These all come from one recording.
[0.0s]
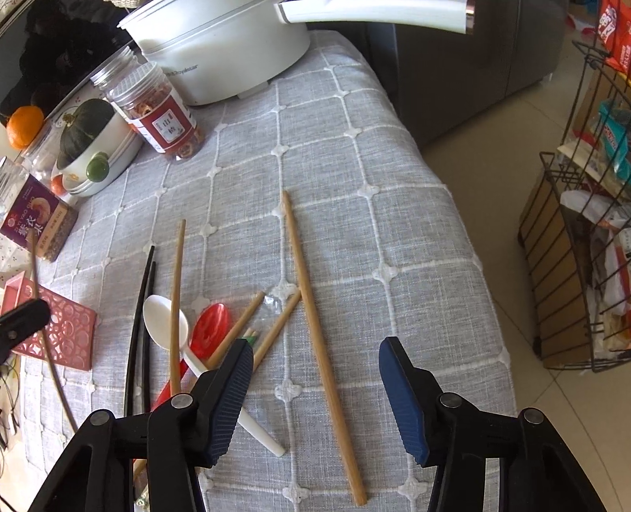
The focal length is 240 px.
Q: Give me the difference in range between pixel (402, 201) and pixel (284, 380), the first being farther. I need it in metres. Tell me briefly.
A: 0.034 metres.
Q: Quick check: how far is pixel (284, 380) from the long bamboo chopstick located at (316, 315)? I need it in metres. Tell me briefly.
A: Roughly 0.049 metres in a straight line.
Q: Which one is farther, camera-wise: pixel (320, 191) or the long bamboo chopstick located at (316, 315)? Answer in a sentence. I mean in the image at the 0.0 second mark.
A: Pixel (320, 191) is more distant.
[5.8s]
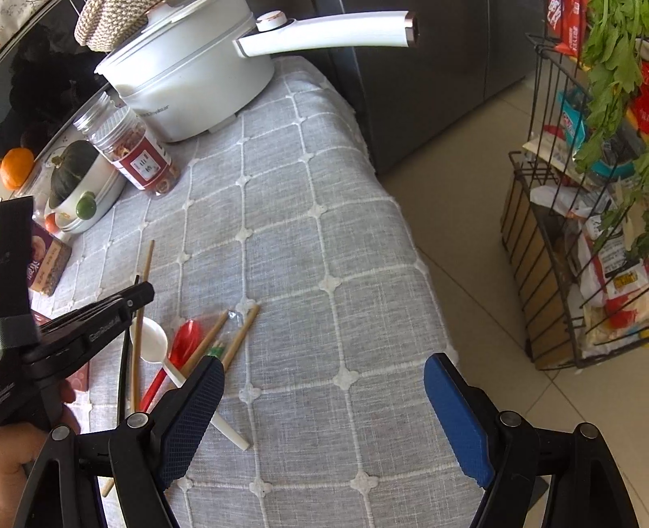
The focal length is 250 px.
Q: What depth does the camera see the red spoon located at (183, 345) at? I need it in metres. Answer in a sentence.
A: It's about 0.229 metres away.
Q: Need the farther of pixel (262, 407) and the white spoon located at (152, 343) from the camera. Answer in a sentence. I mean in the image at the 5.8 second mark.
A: It would be the white spoon located at (152, 343).
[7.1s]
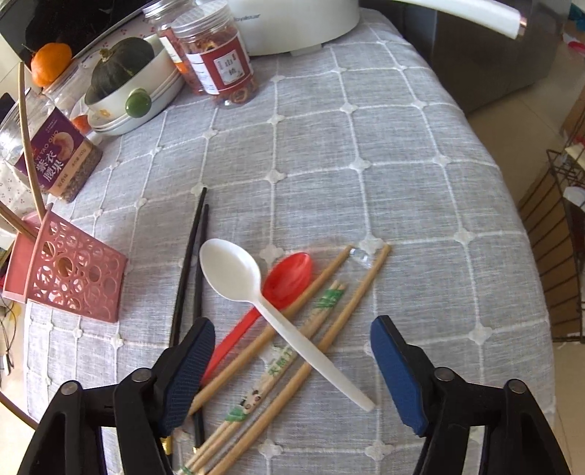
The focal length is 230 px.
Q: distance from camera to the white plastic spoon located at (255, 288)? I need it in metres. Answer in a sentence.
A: The camera is 0.185 metres from the white plastic spoon located at (255, 288).
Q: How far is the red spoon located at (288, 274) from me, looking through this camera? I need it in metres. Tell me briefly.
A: Looks like 0.183 metres.
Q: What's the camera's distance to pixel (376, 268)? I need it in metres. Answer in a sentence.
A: I'd estimate 0.176 metres.
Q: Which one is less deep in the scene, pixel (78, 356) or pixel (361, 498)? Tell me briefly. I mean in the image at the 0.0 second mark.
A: Should be pixel (361, 498).
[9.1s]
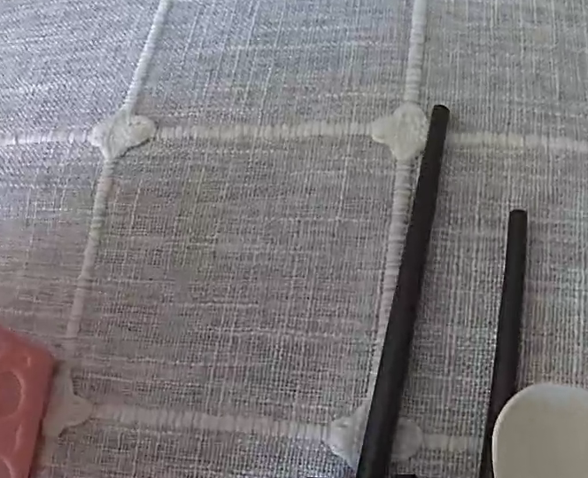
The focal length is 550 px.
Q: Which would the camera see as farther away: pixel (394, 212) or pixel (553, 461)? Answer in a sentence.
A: The farther one is pixel (394, 212).
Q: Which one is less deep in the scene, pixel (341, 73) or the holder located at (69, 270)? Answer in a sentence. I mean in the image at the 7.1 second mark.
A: The holder located at (69, 270) is closer to the camera.
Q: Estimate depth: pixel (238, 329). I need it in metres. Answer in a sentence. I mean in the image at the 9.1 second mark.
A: That's 0.140 metres.
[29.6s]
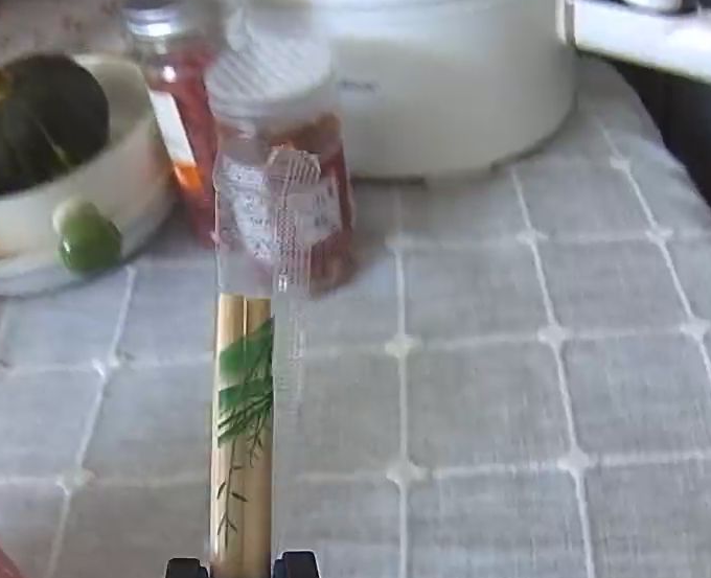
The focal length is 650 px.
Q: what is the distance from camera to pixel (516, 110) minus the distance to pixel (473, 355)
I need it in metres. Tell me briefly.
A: Around 0.077 metres deeper.
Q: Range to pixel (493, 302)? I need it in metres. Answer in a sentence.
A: Pixel (493, 302) sits about 0.384 metres away.
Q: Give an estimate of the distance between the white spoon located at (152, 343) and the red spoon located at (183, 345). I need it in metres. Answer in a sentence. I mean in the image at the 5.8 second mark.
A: It's about 0.044 metres.
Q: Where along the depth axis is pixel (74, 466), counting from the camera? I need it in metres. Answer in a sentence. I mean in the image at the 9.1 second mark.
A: It's roughly 0.135 metres from the lens.
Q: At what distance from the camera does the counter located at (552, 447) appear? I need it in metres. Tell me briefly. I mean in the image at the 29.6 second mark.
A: Estimated at 0.318 metres.
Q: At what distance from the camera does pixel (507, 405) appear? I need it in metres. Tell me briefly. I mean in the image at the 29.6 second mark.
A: Depth: 0.337 metres.
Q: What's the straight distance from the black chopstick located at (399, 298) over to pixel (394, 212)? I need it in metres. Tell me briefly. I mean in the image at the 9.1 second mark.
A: Close to 0.021 metres.
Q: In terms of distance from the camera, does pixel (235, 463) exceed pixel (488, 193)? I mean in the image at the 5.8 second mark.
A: no
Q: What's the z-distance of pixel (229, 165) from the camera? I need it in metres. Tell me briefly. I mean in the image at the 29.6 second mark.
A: Estimated at 0.357 metres.
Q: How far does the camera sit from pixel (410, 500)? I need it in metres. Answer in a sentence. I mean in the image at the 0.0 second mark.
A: Pixel (410, 500) sits about 0.124 metres away.
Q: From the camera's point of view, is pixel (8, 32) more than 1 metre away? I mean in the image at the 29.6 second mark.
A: no
